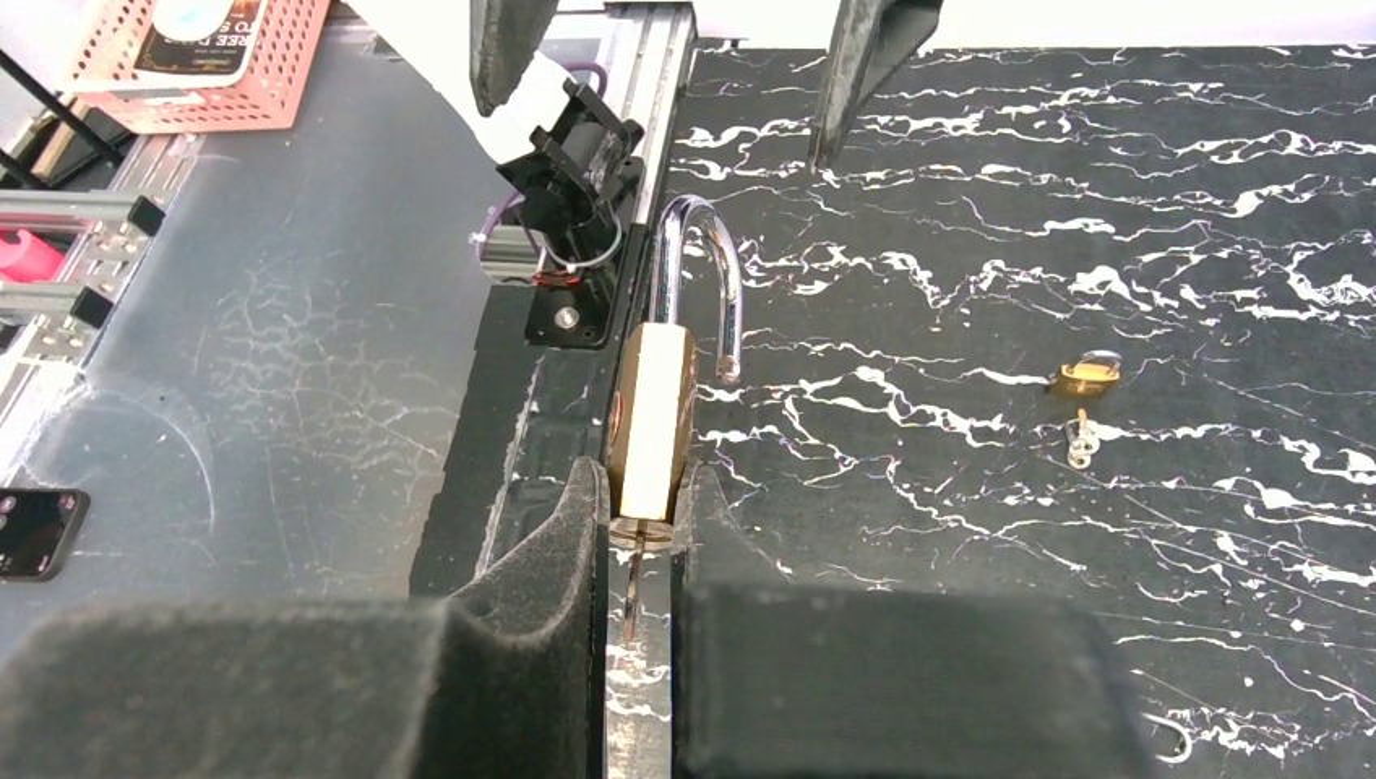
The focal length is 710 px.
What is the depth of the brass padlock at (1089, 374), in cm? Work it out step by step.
Physical span ~ 3.9 cm
Edge pixels: (1058, 374), (1120, 374)
Apparent span = 1120 - 1058 = 62 px
Depth = focal length * physical span / apparent span = 710 * 3.9 / 62 = 44.7 cm
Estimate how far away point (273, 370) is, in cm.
60.3
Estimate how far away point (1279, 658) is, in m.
0.415
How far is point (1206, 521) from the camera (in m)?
0.453
